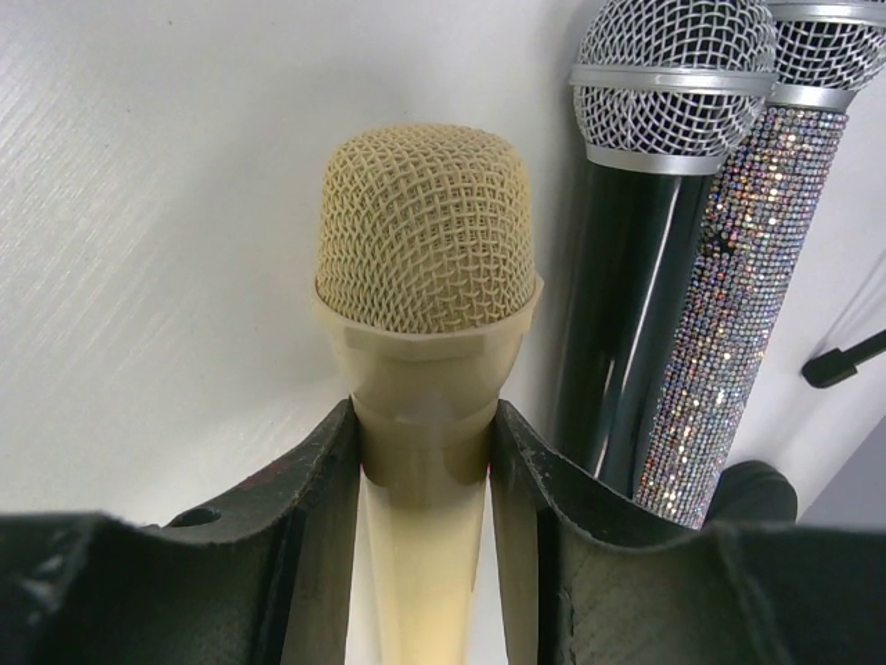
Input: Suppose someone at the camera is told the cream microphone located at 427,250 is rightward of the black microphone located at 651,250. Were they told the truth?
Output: no
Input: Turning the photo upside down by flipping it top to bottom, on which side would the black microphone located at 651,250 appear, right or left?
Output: right
